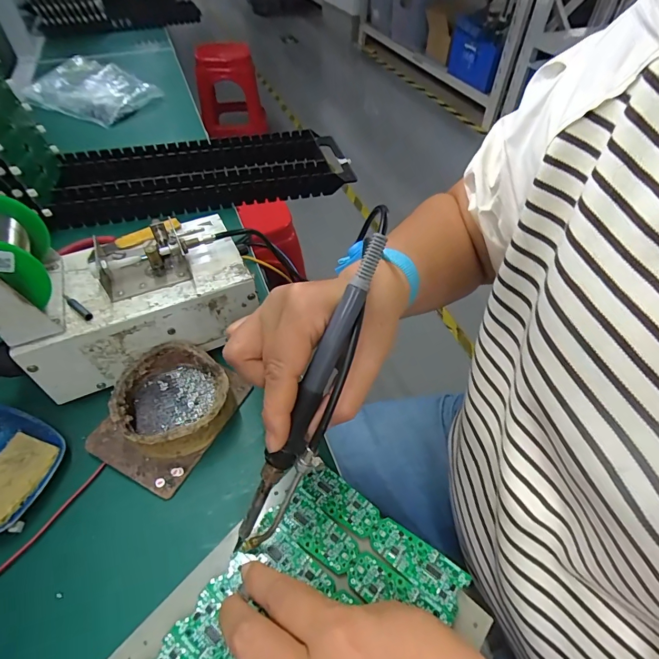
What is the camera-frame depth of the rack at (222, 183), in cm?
53.8
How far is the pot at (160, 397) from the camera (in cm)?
30.6
